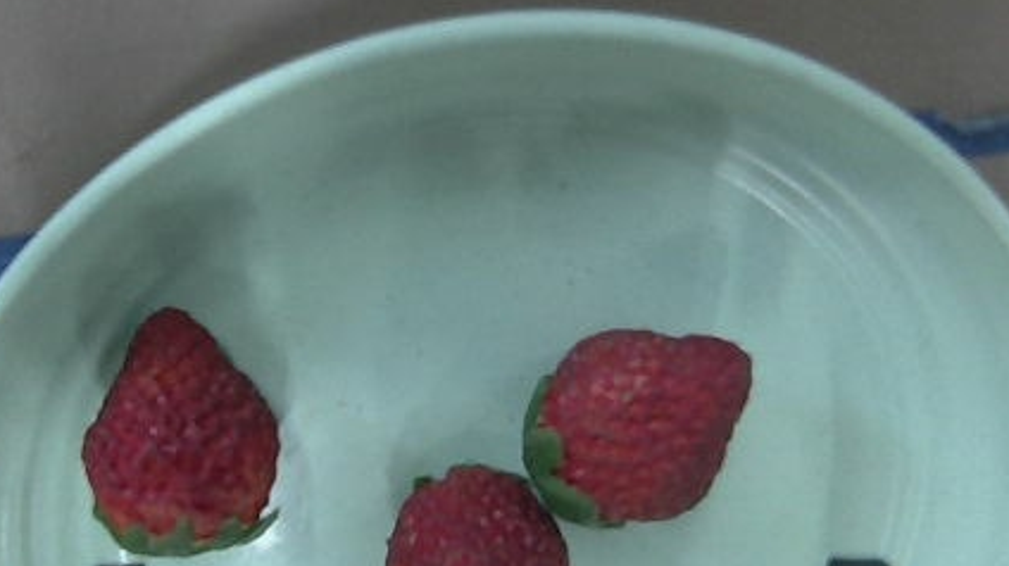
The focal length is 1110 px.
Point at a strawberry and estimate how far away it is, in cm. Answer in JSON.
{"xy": [182, 441], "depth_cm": 16.9}
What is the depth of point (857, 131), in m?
0.173
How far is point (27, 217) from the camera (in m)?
0.181
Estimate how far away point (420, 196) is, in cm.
17.8
